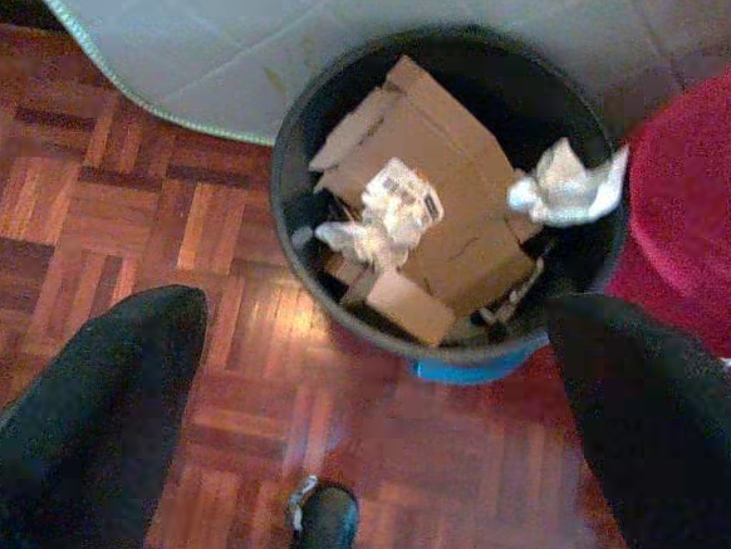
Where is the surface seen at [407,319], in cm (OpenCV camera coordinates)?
(3.8, 4.0, 45.5)

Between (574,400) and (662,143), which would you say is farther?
(662,143)

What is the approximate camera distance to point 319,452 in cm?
64.1

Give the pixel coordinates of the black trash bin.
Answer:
[307, 259]

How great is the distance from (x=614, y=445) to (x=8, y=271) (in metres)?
0.81

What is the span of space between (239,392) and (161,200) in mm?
292

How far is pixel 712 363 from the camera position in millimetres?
69

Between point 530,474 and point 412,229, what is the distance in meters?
0.36

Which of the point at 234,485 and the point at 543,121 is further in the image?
the point at 234,485

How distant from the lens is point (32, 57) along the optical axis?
769mm

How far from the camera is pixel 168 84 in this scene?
688mm

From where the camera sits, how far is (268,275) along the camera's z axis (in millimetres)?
694

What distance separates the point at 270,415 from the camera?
65.1cm

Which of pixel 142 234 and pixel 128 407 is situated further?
pixel 142 234

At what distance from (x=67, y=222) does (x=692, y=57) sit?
766mm

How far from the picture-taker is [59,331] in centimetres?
67.5

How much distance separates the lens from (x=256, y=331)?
677 millimetres

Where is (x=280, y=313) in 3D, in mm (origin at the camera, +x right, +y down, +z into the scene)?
(-114, 52, 683)
